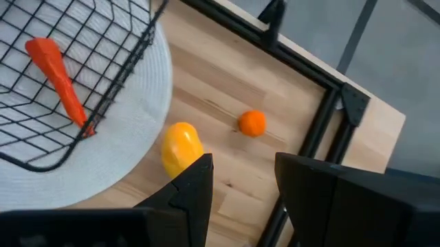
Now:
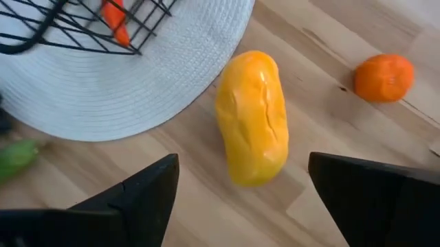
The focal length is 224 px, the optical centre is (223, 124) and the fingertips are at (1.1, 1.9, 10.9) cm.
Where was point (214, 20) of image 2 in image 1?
[148, 101]
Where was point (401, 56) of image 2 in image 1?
[257, 111]
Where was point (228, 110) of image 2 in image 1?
[172, 162]
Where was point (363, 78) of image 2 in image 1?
[243, 124]
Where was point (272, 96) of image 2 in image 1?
[196, 148]
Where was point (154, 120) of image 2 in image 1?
[115, 177]
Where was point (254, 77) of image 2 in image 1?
[184, 140]
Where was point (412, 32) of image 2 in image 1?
[262, 94]
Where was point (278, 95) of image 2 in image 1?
[199, 146]
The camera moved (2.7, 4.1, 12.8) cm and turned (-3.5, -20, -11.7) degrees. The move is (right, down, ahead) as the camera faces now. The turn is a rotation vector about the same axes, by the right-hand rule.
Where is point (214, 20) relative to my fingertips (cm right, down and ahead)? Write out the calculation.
Match in image 1: (148, 101)
Lens distortion: small
Corrected for the turn = (148, 101) rotated by (3.5, 20, 11.7) degrees = (235, 82)
Shift in y = 82 − 20 = 62 px
Pixels from centre = 82 − 124 = -42 px
Depth = (focal length × move down − pixels from centre × move ahead) ÷ shift = (224 × 4.1 − (-42) × 12.8) ÷ 62 = (918.4 − (-537.6)) ÷ 62 = 1456 ÷ 62 = 23.5 cm
Right of the camera = (x − centre x) × depth ÷ focal length = (214 − 223) × 23.5 ÷ 224 = -0.9 cm
Down from the camera = (y − centre y) × depth ÷ focal length = (20 − 124) × 23.5 ÷ 224 = -10.9 cm
Offset = (right, down, depth) − fingertips = (-0.9, -10.9, 23.5) − (1.1, 1.9, 10.9) = (-2.0, -12.8, 12.6) cm
Would the fingertips close on that exact spot? no
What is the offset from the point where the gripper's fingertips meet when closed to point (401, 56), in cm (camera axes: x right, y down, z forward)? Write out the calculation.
Match in image 1: (257, 111)
Lens distortion: small
Corrected for the turn = (257, 111) rotated by (3.5, 20, 11.7) degrees = (349, 111)
Shift in y = 111 − 56 = 55 px
Pixels from centre = 111 − 124 = -13 px
Depth = (focal length × move down − pixels from centre × move ahead) ÷ shift = (224 × 4.1 − (-13) × 12.8) ÷ 55 = (918.4 − (-166.4)) ÷ 55 = 1084.8 ÷ 55 = 19.7 cm
Right of the camera ≈ 15.9 cm
Down from the camera ≈ -6.0 cm
Offset = (right, down, depth) − fingertips = (15.9, -6.0, 19.7) − (1.1, 1.9, 10.9) = (14.8, -7.9, 8.8) cm
Would the fingertips close on that exact spot? no
